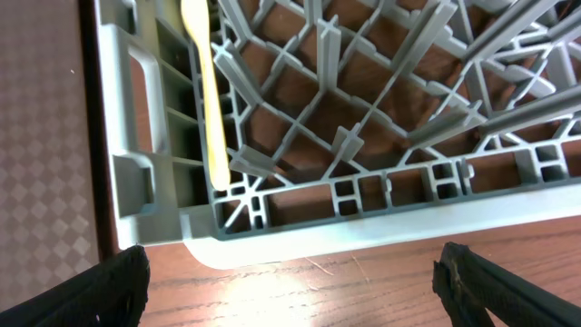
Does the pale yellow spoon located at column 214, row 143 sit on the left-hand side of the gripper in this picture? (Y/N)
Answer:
Y.
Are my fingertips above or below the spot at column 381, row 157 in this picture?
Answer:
Below.
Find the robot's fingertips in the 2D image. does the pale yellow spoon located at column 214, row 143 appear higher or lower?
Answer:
Higher.
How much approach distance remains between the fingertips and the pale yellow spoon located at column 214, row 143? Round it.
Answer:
About 12 cm.
